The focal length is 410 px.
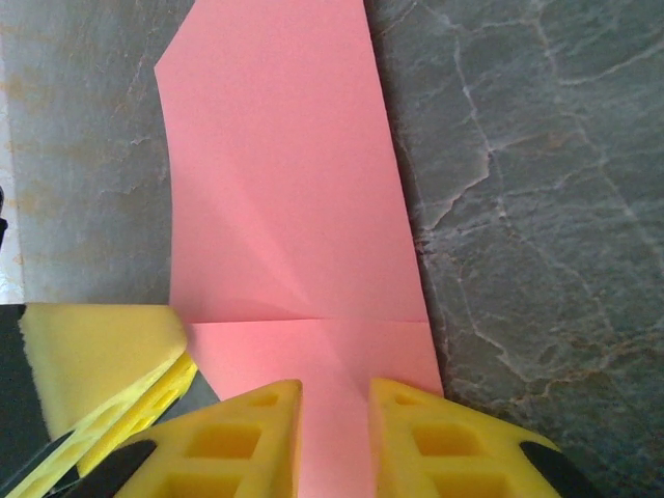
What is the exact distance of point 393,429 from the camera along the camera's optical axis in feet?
0.22

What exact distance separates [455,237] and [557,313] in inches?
0.88

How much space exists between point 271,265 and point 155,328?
40 millimetres

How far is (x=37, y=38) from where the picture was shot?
32.0 cm

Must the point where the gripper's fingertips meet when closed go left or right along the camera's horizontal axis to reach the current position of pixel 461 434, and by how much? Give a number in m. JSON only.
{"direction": "right", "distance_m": 0.022}

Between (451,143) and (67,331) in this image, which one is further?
(67,331)

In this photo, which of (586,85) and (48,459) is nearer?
(586,85)

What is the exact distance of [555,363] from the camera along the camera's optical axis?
0.07 m

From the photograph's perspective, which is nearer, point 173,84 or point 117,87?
point 173,84

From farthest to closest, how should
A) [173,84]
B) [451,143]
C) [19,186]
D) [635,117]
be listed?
[19,186] → [173,84] → [451,143] → [635,117]

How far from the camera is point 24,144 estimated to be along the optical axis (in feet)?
1.31

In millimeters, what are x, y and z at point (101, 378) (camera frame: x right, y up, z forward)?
(-62, -35, 106)

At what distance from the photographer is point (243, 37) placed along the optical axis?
122 millimetres

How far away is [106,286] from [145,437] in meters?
0.21

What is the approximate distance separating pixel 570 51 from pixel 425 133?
2.8cm

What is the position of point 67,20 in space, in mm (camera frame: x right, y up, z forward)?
(-172, 144, 257)

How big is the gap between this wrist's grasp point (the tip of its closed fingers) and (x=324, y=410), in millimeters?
15

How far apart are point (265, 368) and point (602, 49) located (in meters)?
0.11

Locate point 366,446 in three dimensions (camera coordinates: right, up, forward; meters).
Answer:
(0.007, -0.048, 0.097)

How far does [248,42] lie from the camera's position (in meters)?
0.12

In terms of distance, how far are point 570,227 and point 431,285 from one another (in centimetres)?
2.9

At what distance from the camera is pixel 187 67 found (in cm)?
14.8

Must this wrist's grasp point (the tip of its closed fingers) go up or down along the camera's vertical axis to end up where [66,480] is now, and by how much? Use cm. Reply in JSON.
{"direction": "down", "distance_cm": 4.2}

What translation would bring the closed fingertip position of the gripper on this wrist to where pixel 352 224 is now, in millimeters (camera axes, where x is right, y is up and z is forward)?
(3, 40, 2)

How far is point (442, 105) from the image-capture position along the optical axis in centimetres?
7.9

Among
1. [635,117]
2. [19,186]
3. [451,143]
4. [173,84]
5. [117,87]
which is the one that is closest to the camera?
[635,117]

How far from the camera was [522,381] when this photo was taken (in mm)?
73
